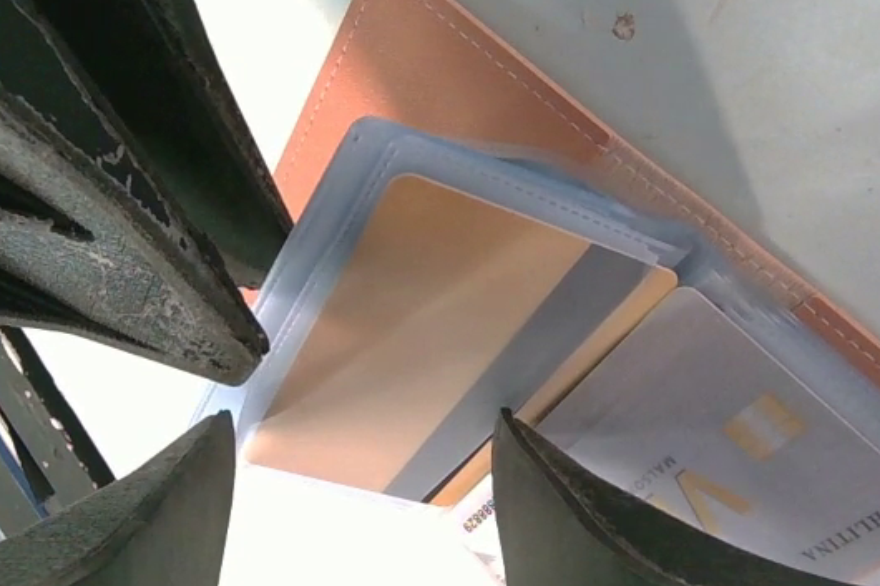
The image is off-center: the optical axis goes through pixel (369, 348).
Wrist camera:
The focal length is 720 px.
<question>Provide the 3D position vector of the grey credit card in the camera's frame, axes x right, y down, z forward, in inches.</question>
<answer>(2.3, 0.5, 5.2)</answer>
